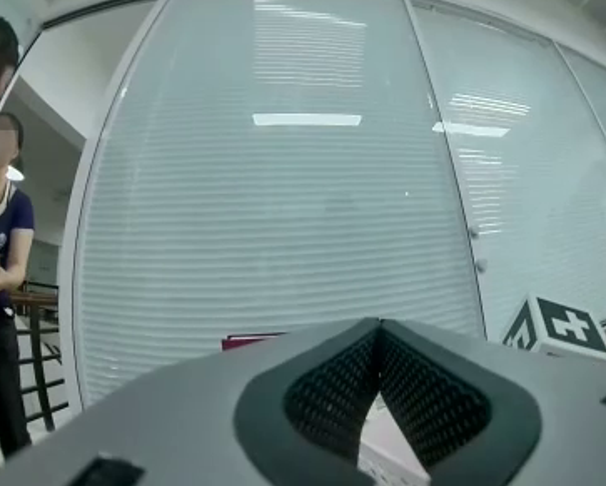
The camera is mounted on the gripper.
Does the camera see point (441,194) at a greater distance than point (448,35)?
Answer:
no
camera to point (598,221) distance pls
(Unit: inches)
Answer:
about 22.2 inches
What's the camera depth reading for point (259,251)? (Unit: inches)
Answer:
about 24.8 inches
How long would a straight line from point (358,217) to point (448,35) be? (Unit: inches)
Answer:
about 37.5 inches
